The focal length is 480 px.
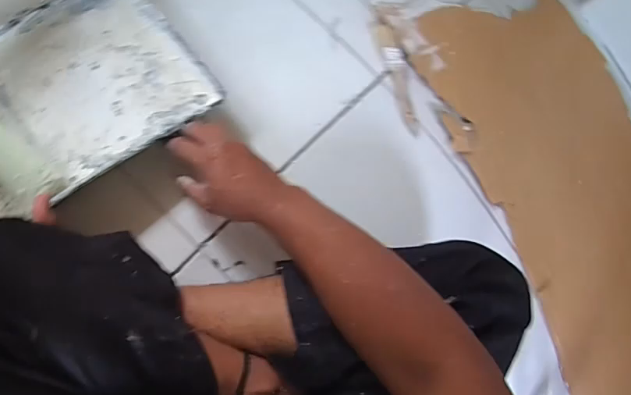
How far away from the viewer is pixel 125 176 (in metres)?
0.568

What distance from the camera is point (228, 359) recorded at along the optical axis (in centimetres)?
49.4

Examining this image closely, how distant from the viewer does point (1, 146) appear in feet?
1.595

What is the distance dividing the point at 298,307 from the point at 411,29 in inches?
21.33

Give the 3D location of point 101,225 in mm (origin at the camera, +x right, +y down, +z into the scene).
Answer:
(-255, 28, 538)

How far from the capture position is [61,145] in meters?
0.552

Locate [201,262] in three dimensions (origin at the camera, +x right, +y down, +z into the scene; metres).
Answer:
(-0.145, 0.082, 0.597)

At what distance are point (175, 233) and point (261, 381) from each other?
0.218 metres

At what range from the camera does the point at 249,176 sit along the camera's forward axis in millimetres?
524

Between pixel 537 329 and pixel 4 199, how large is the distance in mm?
866

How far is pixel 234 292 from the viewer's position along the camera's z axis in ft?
1.761

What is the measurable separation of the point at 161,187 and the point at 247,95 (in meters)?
0.190

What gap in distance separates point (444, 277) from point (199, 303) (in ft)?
0.900

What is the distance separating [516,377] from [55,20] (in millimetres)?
913

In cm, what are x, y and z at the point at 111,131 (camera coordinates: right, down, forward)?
(-25.3, -9.2, 57.6)

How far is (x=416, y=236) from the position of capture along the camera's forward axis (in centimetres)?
70.7

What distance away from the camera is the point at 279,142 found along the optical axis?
26.76 inches

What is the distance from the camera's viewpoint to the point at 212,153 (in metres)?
0.526
